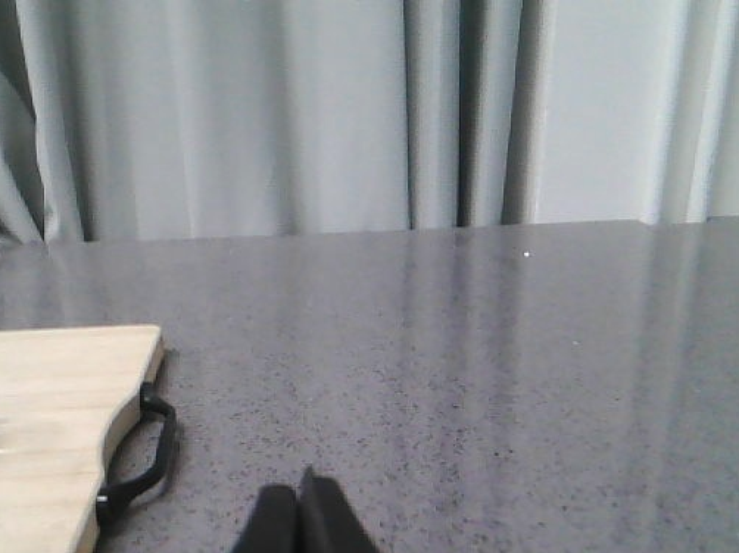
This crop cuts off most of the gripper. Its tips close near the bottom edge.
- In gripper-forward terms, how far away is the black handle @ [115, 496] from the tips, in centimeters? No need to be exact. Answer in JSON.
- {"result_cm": 15}
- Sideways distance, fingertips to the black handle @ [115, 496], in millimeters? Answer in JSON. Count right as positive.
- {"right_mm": -74}
